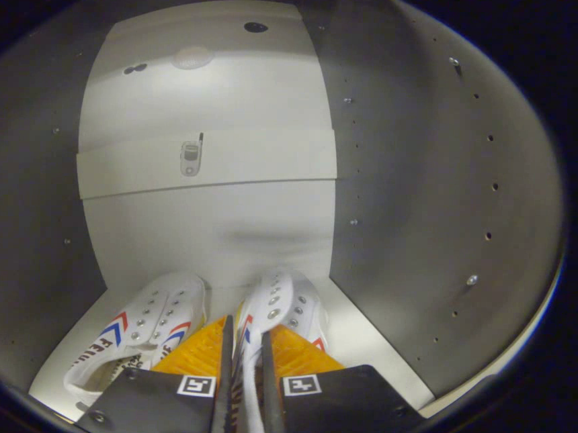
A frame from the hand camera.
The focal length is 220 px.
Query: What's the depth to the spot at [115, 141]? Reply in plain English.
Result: About 191 mm.
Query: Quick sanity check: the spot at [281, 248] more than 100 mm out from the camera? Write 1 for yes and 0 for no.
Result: 1
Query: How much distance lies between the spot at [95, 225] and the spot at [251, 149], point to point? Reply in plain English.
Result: They're about 229 mm apart.
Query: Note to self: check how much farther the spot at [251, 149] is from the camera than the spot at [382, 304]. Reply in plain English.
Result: 54 mm, approximately.
